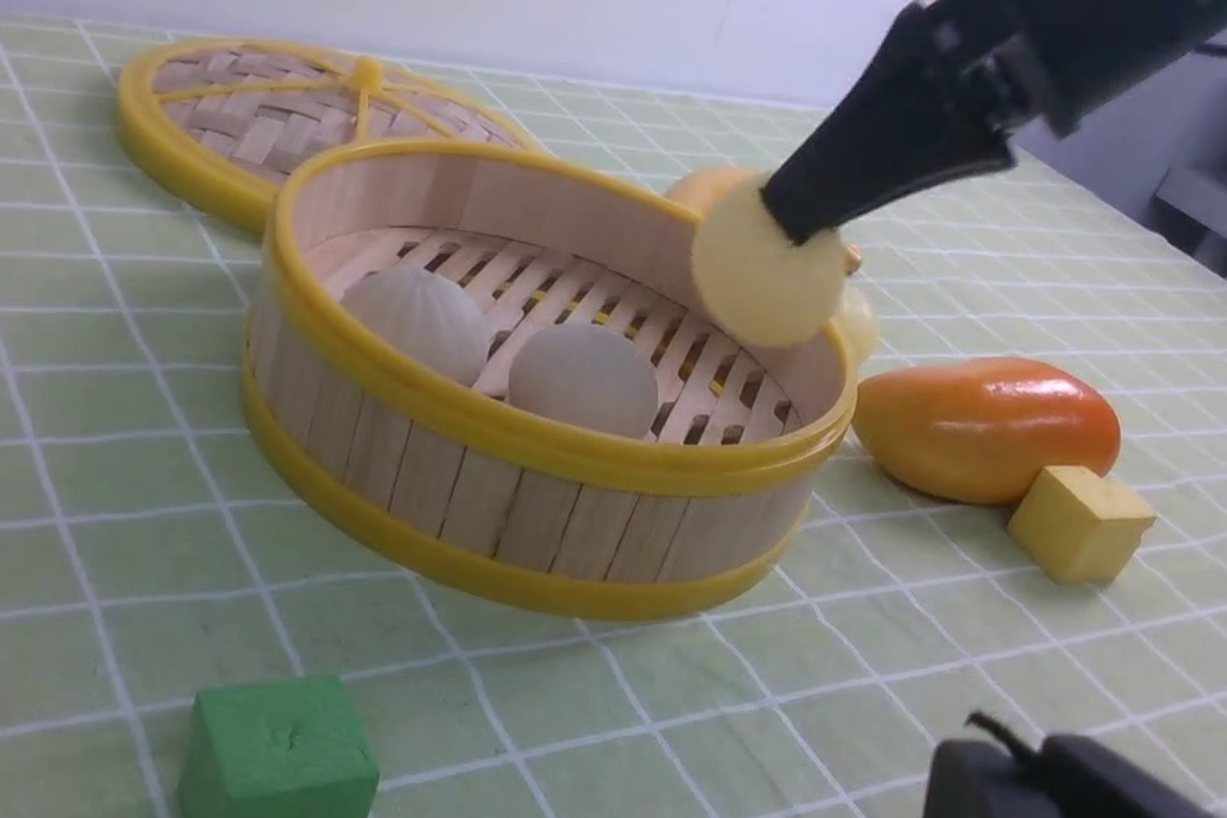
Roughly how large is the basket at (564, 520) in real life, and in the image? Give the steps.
True size ≈ 19.1 cm
Edge pixels: (260, 289), (811, 478)
Apparent size = √((811 - 260)² + (478 - 289)²) = 583 px
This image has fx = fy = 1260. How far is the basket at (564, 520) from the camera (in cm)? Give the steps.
Distance from the camera = focal length × true size / apparent size = 1260 × 19.1 / 583 = 41.3 cm
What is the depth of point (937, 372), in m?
0.518
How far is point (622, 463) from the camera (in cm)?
36.5
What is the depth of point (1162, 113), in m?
1.286
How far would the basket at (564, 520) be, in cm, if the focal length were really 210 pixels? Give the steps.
Distance from the camera = focal length × true size / apparent size = 210 × 19.1 / 583 = 6.9 cm
